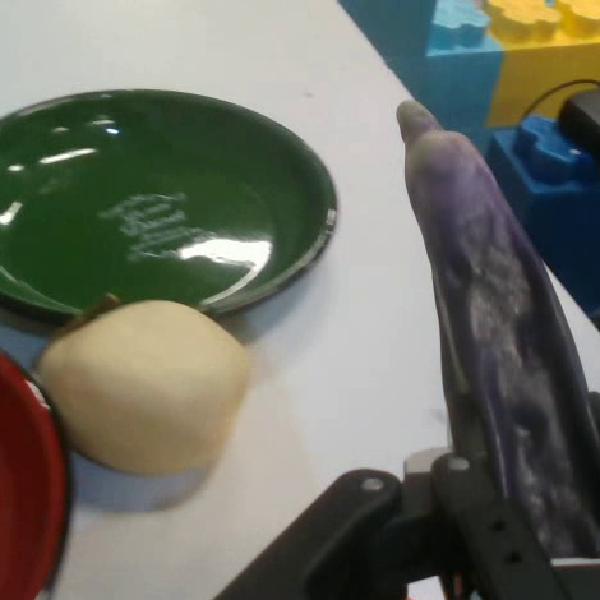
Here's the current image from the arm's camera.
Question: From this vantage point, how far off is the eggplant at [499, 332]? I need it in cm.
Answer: 17.8 centimeters

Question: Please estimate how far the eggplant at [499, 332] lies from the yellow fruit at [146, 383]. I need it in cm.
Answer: 18.8 centimeters

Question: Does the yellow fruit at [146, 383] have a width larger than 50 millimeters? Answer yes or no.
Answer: yes

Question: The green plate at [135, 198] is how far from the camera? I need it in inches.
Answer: 19.2 inches

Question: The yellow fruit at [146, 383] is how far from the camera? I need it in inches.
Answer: 12.4 inches

